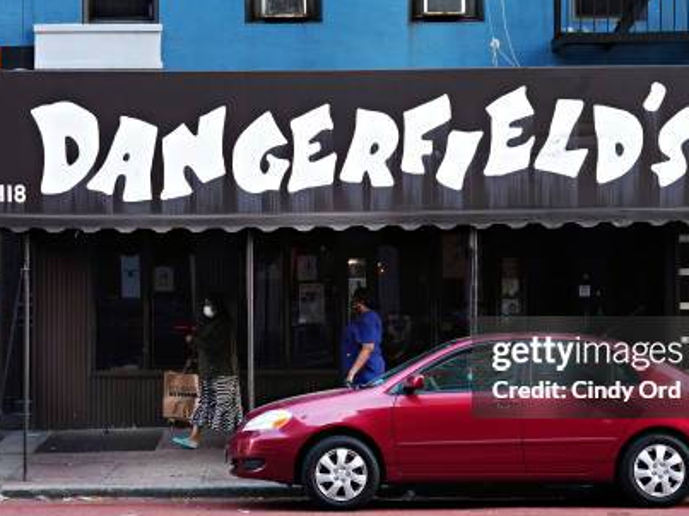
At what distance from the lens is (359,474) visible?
38.6 ft

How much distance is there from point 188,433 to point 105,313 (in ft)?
6.25

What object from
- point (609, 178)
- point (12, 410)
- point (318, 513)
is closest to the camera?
point (318, 513)

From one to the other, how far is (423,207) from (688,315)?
15.8ft

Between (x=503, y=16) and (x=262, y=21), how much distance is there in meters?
3.08

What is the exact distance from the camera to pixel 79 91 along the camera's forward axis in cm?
1438

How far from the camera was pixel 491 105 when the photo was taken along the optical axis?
1415cm

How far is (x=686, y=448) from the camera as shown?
38.8 ft

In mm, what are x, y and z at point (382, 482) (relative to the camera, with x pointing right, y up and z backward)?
(332, -1983, -11881)

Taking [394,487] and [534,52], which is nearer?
[394,487]

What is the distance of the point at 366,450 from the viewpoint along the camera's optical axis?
11.8 meters

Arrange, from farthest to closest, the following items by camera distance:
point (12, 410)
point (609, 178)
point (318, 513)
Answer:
point (12, 410)
point (609, 178)
point (318, 513)

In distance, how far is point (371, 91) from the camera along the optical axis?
14.3m

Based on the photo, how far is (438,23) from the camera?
17210 millimetres

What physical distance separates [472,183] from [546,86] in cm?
129

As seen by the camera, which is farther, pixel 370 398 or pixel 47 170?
pixel 47 170

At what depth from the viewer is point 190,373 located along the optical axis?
16.3 m

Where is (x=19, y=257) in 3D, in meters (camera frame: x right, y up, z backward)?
(-4.06, 0.01, -16.93)

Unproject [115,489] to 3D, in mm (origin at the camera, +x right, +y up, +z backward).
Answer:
(-2209, -2235, -13062)

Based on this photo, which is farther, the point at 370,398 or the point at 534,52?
the point at 534,52

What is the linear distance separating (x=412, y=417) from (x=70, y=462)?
474cm

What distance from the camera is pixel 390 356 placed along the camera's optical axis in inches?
682

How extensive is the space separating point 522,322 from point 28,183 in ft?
21.8
